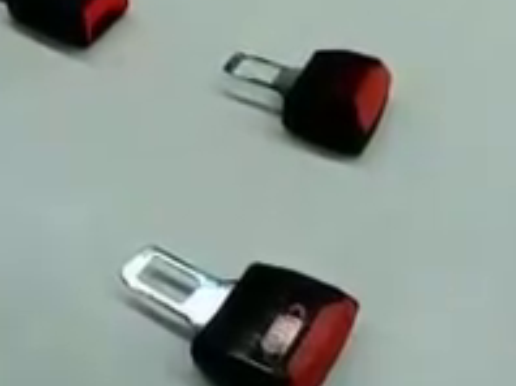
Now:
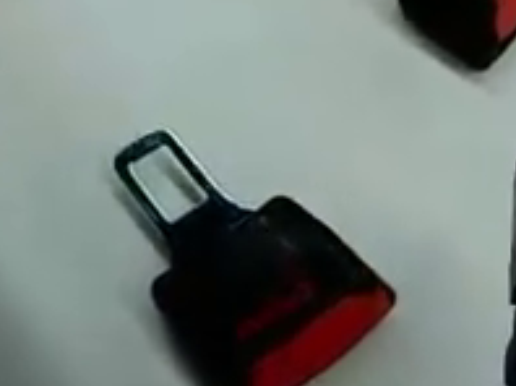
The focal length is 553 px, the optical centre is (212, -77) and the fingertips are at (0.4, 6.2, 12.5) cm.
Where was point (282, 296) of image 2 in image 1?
[285, 316]
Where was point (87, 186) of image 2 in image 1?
[102, 302]
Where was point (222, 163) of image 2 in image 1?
[200, 257]
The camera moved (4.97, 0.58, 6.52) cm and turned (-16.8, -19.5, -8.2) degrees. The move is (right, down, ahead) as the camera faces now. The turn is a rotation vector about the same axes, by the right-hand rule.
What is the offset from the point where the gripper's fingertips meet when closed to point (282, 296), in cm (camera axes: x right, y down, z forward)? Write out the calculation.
Match in image 1: (285, 316)
Lens distortion: too large to triangulate
Depth ≈ 11.5 cm
Right of the camera ≈ 1.7 cm
Down from the camera ≈ 9.4 cm
Offset = (right, down, depth) − fingertips = (1.7, 9.4, 11.5) − (0.4, 6.2, 12.5) = (1.3, 3.2, -1.0) cm
Would closing now pinch that exact spot? no
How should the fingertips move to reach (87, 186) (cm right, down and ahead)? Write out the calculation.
Match in image 1: (102, 302)
Lens distortion: too large to triangulate
Depth ≈ 16.8 cm
Right of the camera ≈ -4.2 cm
Down from the camera ≈ 8.9 cm
Offset = (right, down, depth) − fingertips = (-4.2, 8.9, 16.8) − (0.4, 6.2, 12.5) = (-4.6, 2.7, 4.3) cm
Would closing now pinch that exact spot? no
